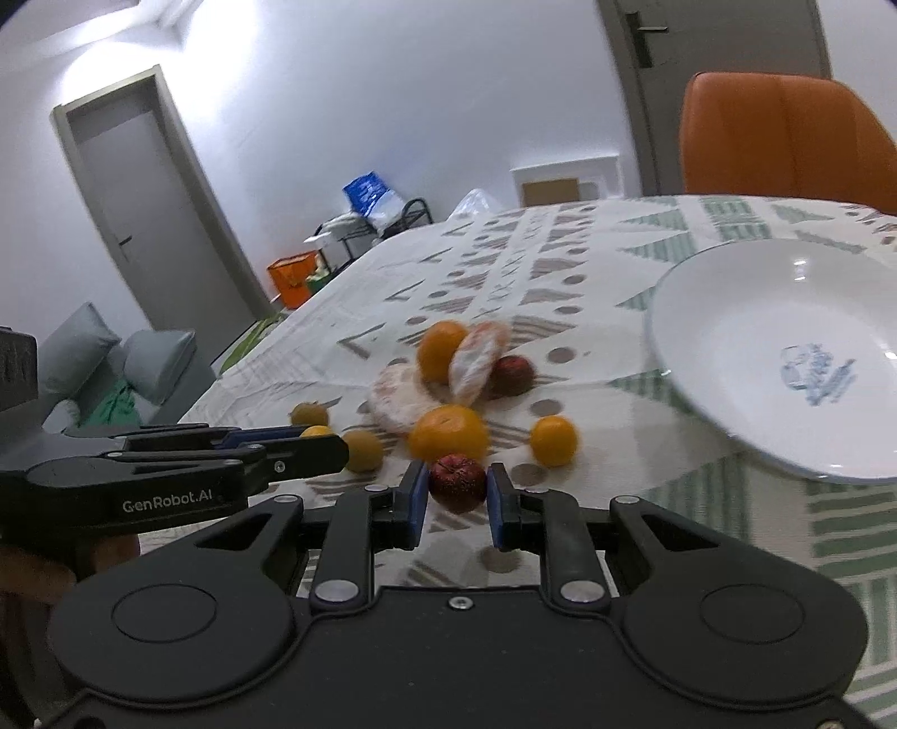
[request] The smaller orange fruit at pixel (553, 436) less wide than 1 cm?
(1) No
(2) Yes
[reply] 1
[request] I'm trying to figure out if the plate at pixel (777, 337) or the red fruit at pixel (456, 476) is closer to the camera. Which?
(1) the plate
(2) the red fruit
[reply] 2
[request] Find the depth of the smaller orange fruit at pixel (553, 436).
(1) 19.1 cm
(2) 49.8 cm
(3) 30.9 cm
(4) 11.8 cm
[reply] 1
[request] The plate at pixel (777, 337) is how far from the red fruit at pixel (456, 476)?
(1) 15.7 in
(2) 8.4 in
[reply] 2
